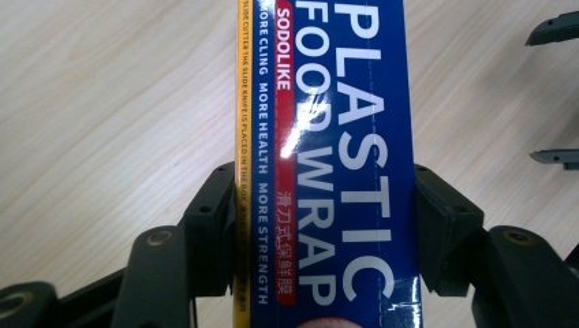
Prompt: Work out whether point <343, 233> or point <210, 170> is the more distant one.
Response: Point <210, 170>.

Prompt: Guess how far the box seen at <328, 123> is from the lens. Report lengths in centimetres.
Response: Roughly 8.8 centimeters.

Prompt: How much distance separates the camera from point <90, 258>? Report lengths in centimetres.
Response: Roughly 21.8 centimeters.

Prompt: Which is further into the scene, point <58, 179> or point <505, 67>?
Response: Point <505, 67>.

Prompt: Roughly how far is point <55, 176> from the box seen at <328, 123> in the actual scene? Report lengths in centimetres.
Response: Roughly 22.3 centimeters.

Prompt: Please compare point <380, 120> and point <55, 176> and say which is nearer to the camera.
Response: Point <380, 120>.

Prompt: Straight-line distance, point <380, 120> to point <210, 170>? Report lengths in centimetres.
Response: Roughly 16.9 centimeters.

